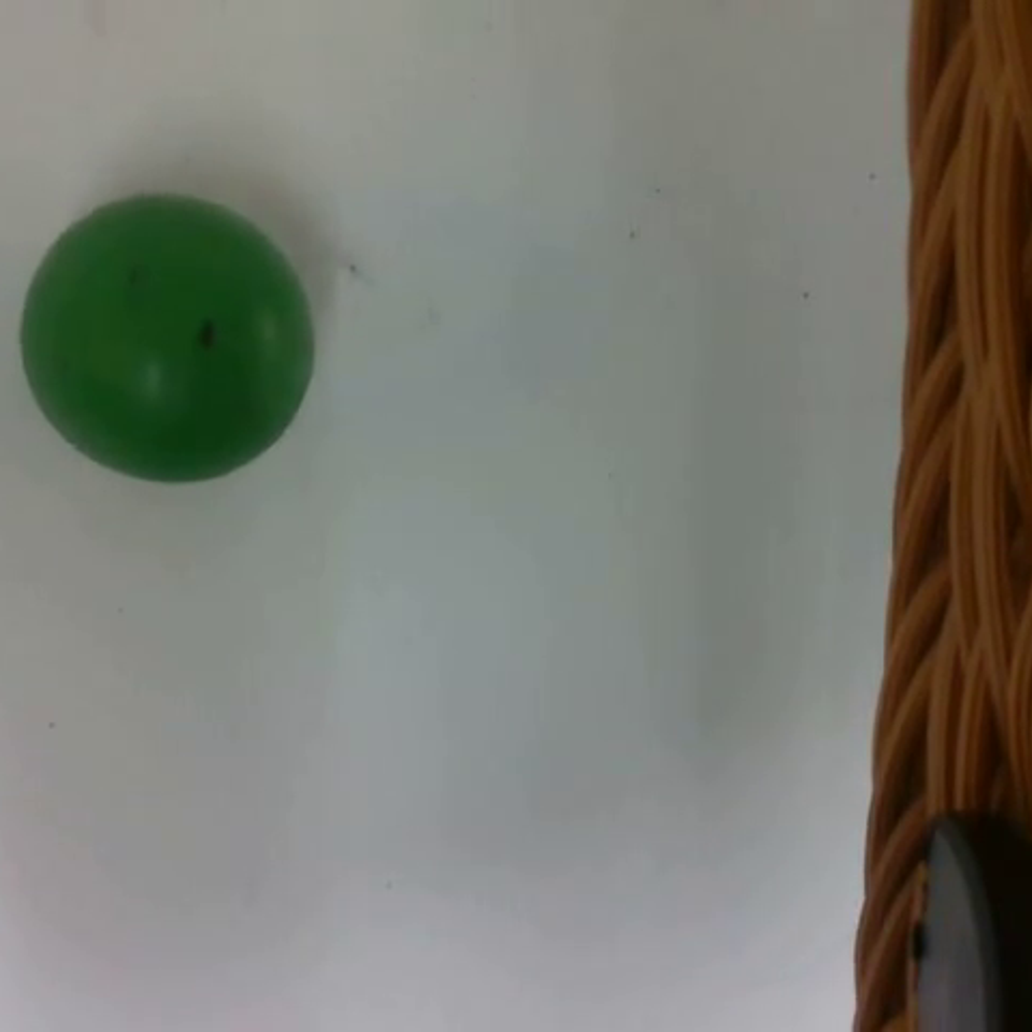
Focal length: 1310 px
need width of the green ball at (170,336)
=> Around 1.7 inches.
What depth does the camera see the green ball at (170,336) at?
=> Around 7.6 inches.
